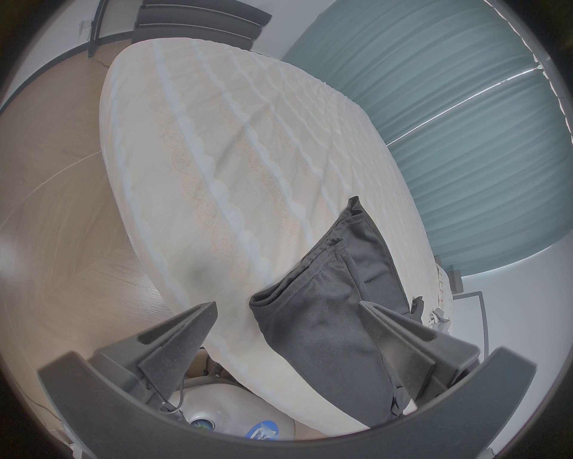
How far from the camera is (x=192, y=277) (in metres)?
0.106

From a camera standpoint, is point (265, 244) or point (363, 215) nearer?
point (265, 244)

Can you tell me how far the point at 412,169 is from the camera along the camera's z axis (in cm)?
117.3

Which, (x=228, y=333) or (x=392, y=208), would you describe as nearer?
(x=228, y=333)

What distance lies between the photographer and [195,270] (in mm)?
108

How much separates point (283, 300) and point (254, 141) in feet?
0.596

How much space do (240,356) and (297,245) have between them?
12.5 cm

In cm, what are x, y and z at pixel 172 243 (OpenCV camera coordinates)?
(-8.8, 1.1, 10.3)

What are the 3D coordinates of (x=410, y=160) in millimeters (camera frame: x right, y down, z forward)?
(1177, -653, 1150)

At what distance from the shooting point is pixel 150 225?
0.096m

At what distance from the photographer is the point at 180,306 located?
102mm

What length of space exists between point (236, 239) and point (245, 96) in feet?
0.736

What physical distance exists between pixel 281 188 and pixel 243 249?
8.7 cm

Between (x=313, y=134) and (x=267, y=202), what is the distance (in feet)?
0.677

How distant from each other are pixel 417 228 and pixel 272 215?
3.034 ft

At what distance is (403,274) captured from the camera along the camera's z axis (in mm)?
368

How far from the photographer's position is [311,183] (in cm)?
21.5

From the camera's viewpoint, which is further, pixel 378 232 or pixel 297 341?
pixel 378 232

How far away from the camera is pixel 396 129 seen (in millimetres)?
1096

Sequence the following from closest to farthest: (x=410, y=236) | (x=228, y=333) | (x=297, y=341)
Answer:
(x=228, y=333) → (x=297, y=341) → (x=410, y=236)

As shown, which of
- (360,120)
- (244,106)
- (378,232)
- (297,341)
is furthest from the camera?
(360,120)

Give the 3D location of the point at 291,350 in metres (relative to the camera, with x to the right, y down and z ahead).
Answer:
(0.005, 0.123, 0.133)

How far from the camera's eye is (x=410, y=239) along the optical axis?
51.9 centimetres
